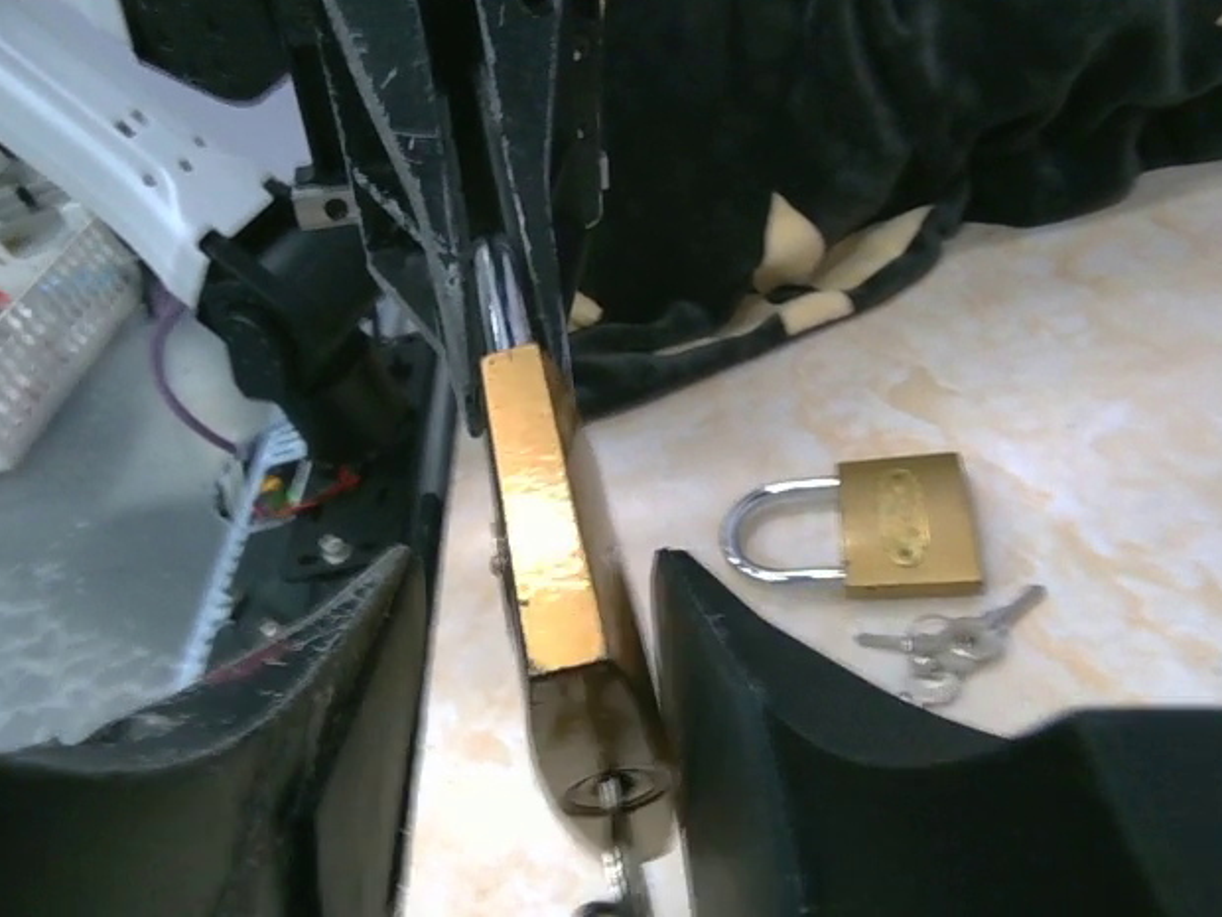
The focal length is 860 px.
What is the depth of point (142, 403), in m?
0.635
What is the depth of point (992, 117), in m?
0.417
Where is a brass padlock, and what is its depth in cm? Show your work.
Position in the image: (907, 503)
Edges: (721, 534), (973, 523)
Size in the image = √((973 − 721)² + (534 − 523)²) = 252 px
Real size ≈ 10.0 cm
Distance from the camera = focal length × real size ÷ size in the image = 860 × 10.0 ÷ 252 = 34.1 cm
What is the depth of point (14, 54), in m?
0.364
